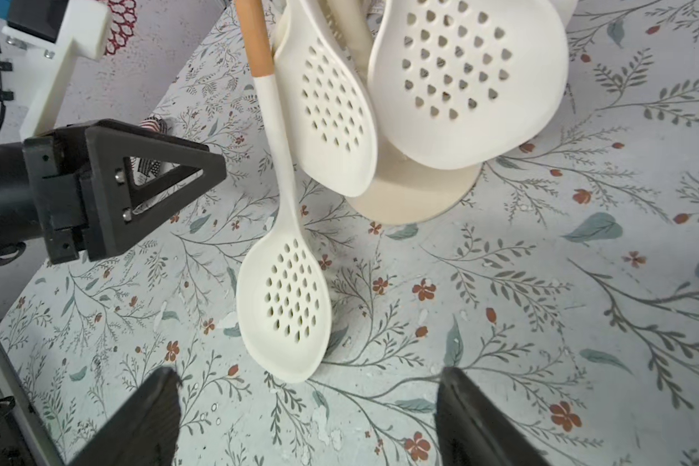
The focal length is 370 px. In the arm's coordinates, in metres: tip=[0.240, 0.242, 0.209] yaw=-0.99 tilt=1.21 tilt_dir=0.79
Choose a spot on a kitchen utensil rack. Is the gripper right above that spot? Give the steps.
Kitchen utensil rack: at (413, 196)
Spot straight below the gripper: (465, 462)
Error right in the image ≈ 0.004 m
Error up in the image ≈ 0.183 m
Image right, in the arm's axes = (cos(yaw), sin(yaw)) = (cos(-0.99), sin(-0.99)) = (0.549, -0.836)
Image up, in the arm's axes = (-sin(yaw), cos(yaw)) = (0.836, 0.549)
Move = error right · image right + error up · image up = 0.004 · (0.549, -0.836) + 0.183 · (0.836, 0.549) = (0.155, 0.097) m
New position = tip + move = (0.240, 0.242) + (0.155, 0.097) = (0.395, 0.339) m
Distance to move = √(0.155² + 0.097²) = 0.183 m
Lined up (within 0.02 m)? 0.183 ≥ 0.02, so no
